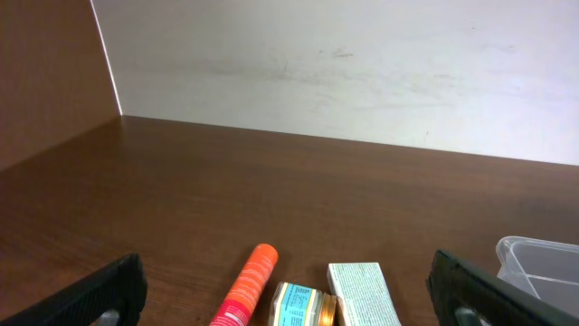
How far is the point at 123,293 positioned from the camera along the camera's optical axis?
8.3 cm

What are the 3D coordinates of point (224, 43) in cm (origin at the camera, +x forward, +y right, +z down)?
(58.8, -13.3, -24.1)

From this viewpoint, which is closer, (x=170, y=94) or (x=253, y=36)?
(x=253, y=36)

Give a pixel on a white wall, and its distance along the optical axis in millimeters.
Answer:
(344,62), 556 millimeters

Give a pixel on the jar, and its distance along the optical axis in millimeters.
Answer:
[300,306], 238 millimeters

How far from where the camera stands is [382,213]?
0.41 meters

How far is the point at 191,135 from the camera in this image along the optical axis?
2.065 feet

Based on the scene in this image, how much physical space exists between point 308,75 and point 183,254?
404mm

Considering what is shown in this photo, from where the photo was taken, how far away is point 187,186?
45.6 centimetres

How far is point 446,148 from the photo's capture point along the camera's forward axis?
590 mm

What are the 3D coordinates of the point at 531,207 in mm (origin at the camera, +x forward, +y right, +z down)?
(431, 357, 65)

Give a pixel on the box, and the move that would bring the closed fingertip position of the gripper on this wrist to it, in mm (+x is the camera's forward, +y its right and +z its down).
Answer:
(363, 294), offset (165, 65, 83)

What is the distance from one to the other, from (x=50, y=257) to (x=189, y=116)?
420mm

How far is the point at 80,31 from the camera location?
595 mm

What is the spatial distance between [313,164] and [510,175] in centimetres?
35.1

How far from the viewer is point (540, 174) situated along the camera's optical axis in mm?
520

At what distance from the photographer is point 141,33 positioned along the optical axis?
61.6 cm

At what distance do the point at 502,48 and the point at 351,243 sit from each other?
0.43 metres

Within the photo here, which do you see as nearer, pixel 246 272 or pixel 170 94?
pixel 246 272

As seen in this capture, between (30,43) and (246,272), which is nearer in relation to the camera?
(246,272)

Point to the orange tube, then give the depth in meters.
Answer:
(246, 289), 0.261 meters
